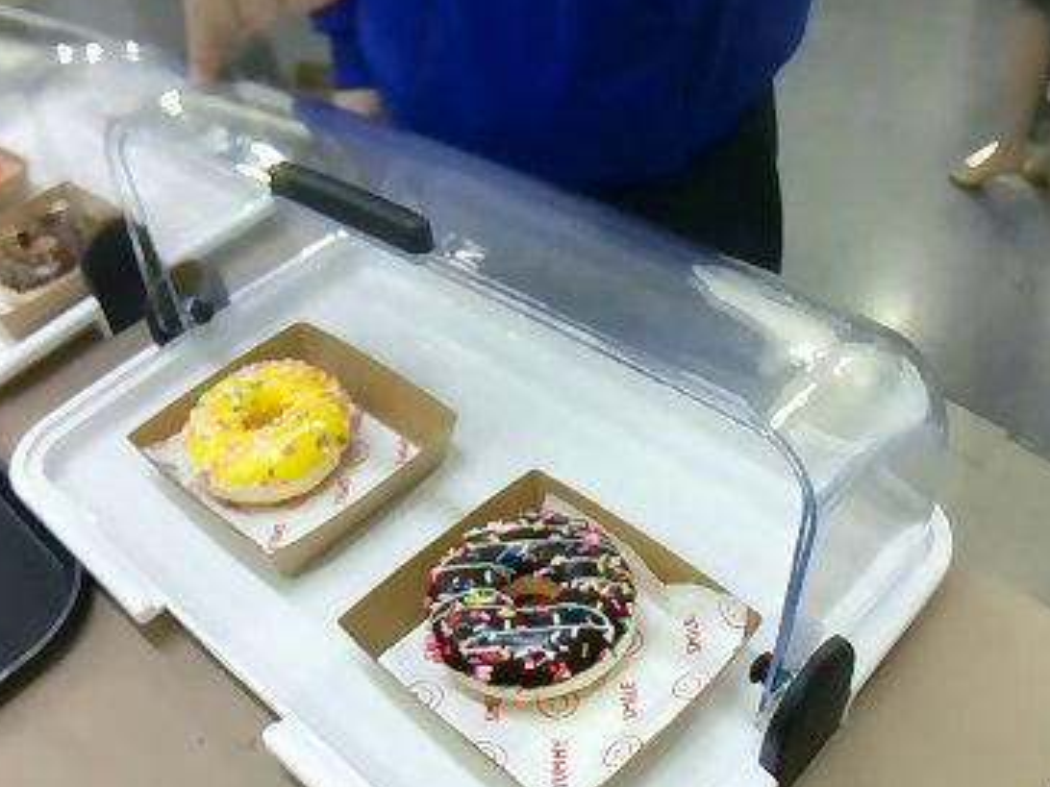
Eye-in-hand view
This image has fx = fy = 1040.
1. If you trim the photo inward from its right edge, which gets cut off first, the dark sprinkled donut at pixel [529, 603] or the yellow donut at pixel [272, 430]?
the dark sprinkled donut
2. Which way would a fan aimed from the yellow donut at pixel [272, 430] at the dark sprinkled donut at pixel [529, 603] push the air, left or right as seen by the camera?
right
